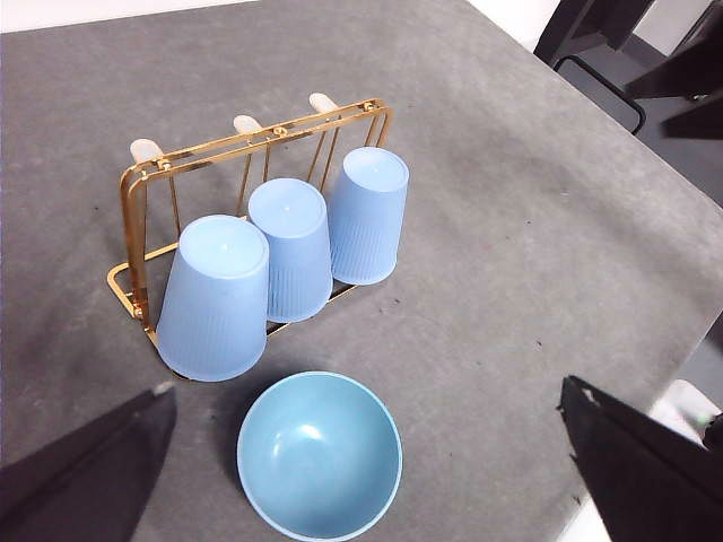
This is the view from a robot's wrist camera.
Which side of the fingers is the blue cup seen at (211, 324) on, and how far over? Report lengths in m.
0.109 m left.
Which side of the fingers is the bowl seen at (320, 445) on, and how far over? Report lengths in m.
0.042 m left.
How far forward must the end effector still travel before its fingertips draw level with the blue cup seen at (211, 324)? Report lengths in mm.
~211 mm.
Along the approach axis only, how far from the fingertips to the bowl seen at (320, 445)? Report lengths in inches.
~9.5 in.
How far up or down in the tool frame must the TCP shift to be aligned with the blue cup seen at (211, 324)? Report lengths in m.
0.086 m down.
